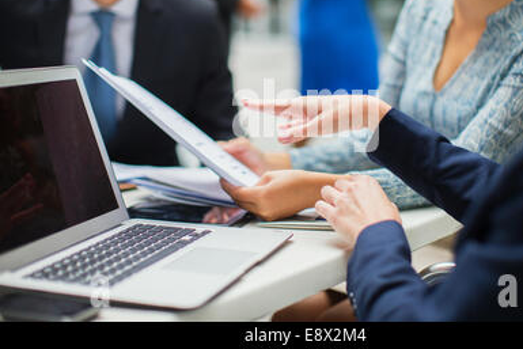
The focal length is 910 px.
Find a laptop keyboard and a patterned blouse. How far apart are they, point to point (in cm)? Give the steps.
Laptop keyboard: at (120, 255), depth ~ 109.9 cm
Patterned blouse: at (474, 91), depth ~ 148.3 cm
Gap in the image plane ~ 54.1 cm
Depth gap = 148.3 - 109.9 = 38.4 cm
Distance = sqrt(gap in the image plane**2 + depth gap**2) = sqrt(54.1**2 + 38.4**2) = 66.3 cm
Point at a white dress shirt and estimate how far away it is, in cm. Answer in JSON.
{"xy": [90, 30], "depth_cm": 164.7}
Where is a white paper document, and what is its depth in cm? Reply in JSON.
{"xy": [179, 129], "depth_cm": 128.6}
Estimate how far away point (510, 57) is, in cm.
143.8
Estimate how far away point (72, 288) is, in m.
1.02
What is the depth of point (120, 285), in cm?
103.0
